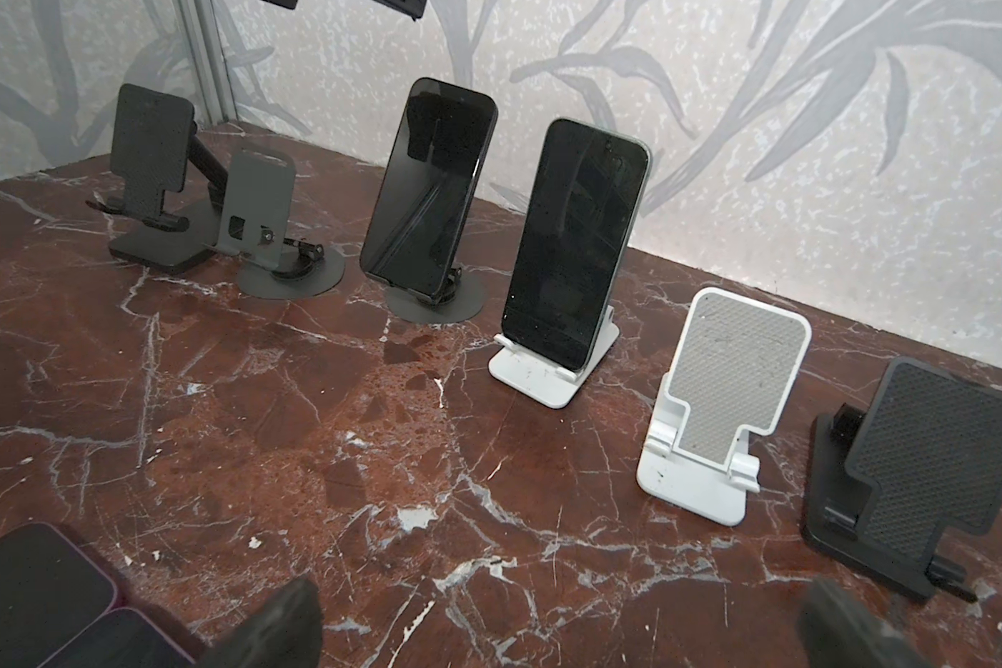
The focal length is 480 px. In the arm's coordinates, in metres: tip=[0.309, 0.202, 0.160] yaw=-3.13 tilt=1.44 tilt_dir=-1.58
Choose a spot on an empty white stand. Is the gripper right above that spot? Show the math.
Empty white stand: at (718, 414)
Spot straight below the gripper: below the image
Offset right in the image ≈ 0.106 m
Offset up in the image ≈ 0.161 m
Image right, in the arm's axes = (cos(yaw), sin(yaw)) = (cos(-3.13), sin(-3.13)) = (-1.000, -0.012)
Image up, in the arm's axes = (-sin(yaw), cos(yaw)) = (0.012, -1.000)
Move = offset right × image right + offset up × image up = 0.106 × (-1.000, -0.012) + 0.161 × (0.012, -1.000) = (-0.104, -0.162) m
Target = tip + move = (0.309, 0.202) + (-0.104, -0.162) = (0.205, 0.040) m
Distance to move = √((-0.104)² + (-0.162)²) = 0.193 m
Lined up (within 0.02 m)? 0.193 ≥ 0.02, so no
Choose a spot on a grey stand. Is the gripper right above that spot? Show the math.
Grey stand: at (264, 221)
Spot straight below the gripper: below the image
Offset right in the image ≈ -0.218 m
Offset up in the image ≈ 0.296 m
Image right, in the arm's axes = (cos(yaw), sin(yaw)) = (cos(-3.13), sin(-3.13)) = (-1.000, -0.012)
Image up, in the arm's axes = (-sin(yaw), cos(yaw)) = (0.012, -1.000)
Move = offset right × image right + offset up × image up = -0.218 × (-1.000, -0.012) + 0.296 × (0.012, -1.000) = (0.222, -0.293) m
Target = tip + move = (0.309, 0.202) + (0.222, -0.293) = (0.531, -0.091) m
Distance to move = √(0.222² + (-0.293)²) = 0.368 m
Lined up (within 0.02 m)? 0.368 ≥ 0.02, so no
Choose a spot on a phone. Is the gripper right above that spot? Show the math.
Phone: at (428, 184)
Spot straight below the gripper: below the image
Offset right in the image ≈ -0.095 m
Offset up in the image ≈ 0.305 m
Image right, in the arm's axes = (cos(yaw), sin(yaw)) = (cos(-3.13), sin(-3.13)) = (-1.000, -0.012)
Image up, in the arm's axes = (-sin(yaw), cos(yaw)) = (0.012, -1.000)
Move = offset right × image right + offset up × image up = -0.095 × (-1.000, -0.012) + 0.305 × (0.012, -1.000) = (0.099, -0.304) m
Target = tip + move = (0.309, 0.202) + (0.099, -0.304) = (0.408, -0.102) m
Distance to move = √(0.099² + (-0.304)²) = 0.320 m
Lined up (within 0.02 m)? 0.320 ≥ 0.02, so no
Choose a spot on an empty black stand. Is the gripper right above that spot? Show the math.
Empty black stand: at (926, 464)
Spot straight below the gripper: below the image
Offset right in the image ≈ 0.203 m
Offset up in the image ≈ 0.123 m
Image right, in the arm's axes = (cos(yaw), sin(yaw)) = (cos(-3.13), sin(-3.13)) = (-1.000, -0.012)
Image up, in the arm's axes = (-sin(yaw), cos(yaw)) = (0.012, -1.000)
Move = offset right × image right + offset up × image up = 0.203 × (-1.000, -0.012) + 0.123 × (0.012, -1.000) = (-0.202, -0.125) m
Target = tip + move = (0.309, 0.202) + (-0.202, -0.125) = (0.107, 0.077) m
Distance to move = √((-0.202)² + (-0.125)²) = 0.238 m
Lined up (within 0.02 m)? 0.238 ≥ 0.02, so no
